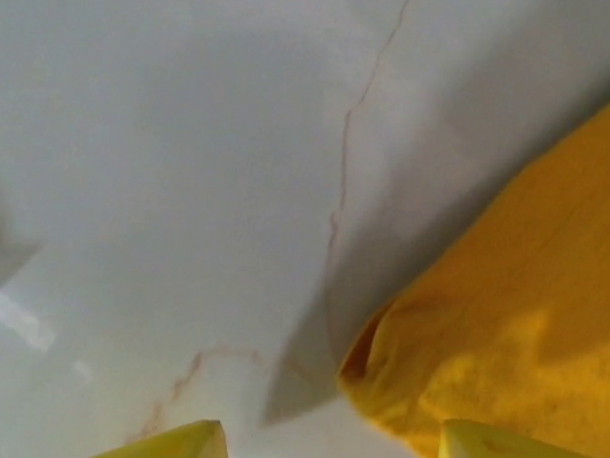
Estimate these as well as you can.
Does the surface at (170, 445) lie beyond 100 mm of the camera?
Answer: no
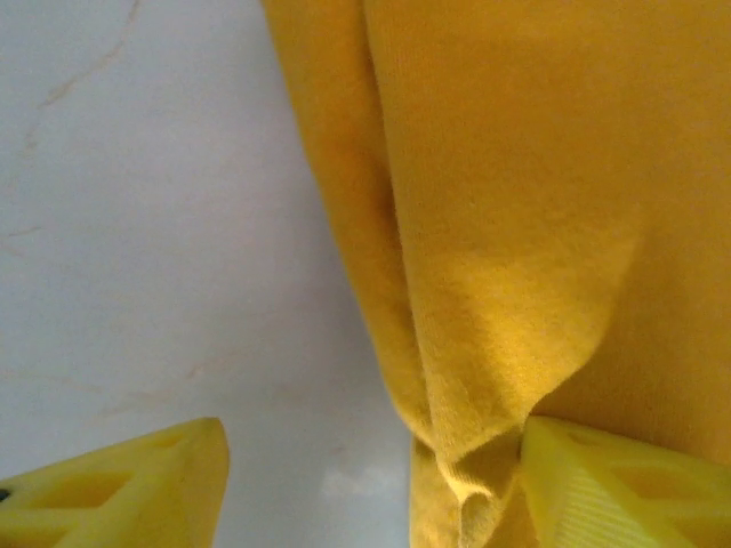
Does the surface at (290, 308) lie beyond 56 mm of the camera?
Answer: yes
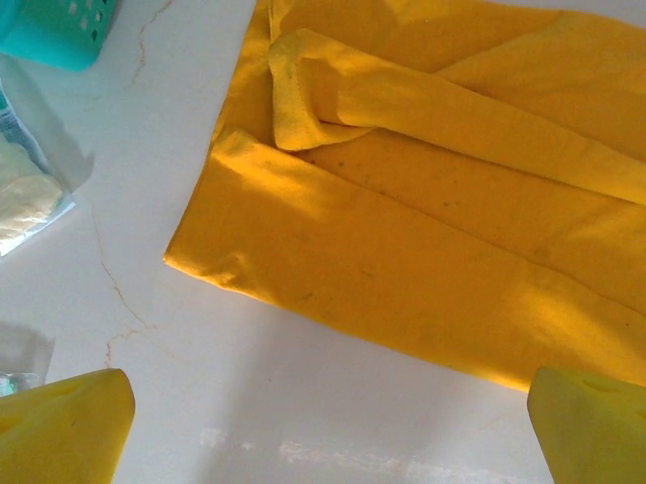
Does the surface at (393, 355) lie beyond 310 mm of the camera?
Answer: no
